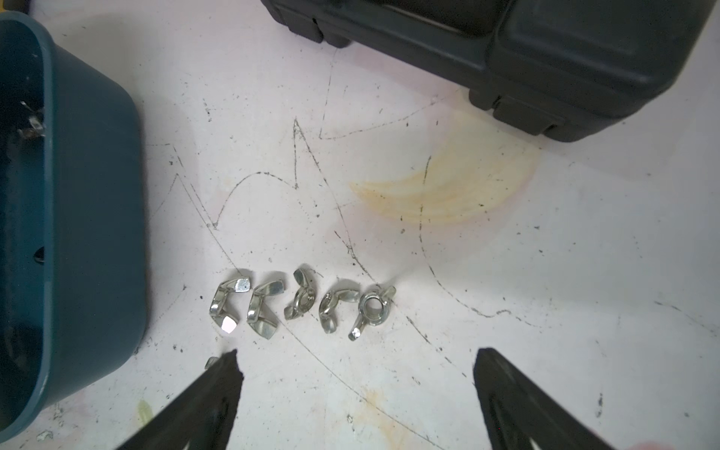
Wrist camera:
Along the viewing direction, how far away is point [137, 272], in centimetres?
Close to 19.0 centimetres.

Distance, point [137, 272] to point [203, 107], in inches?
I get 5.1 inches.

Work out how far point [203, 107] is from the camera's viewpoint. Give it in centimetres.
Point [203, 107] sits about 20.7 centimetres away.

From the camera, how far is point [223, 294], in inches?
Approximately 6.9 inches.

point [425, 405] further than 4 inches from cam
yep

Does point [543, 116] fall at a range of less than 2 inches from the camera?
nope

